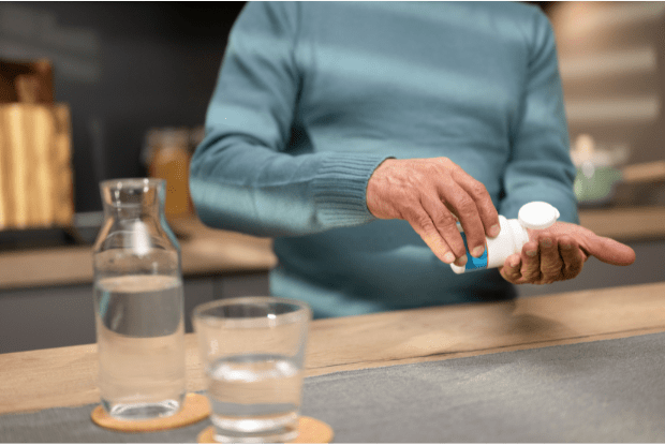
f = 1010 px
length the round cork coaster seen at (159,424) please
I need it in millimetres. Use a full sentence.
The real-world length of the round cork coaster seen at (159,424) comes to approximately 99 mm.

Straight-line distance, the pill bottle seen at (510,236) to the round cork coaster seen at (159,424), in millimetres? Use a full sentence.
A straight line from the pill bottle seen at (510,236) to the round cork coaster seen at (159,424) would be 416 mm long.

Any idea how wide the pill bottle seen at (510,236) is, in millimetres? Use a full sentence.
In reality, the pill bottle seen at (510,236) is 43 mm wide.

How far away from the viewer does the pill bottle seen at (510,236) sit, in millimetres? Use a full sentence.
The distance from the camera to the pill bottle seen at (510,236) comes out to 1044 mm.

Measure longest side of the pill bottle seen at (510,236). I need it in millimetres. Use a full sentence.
The estimated length of the pill bottle seen at (510,236) is 122 mm.

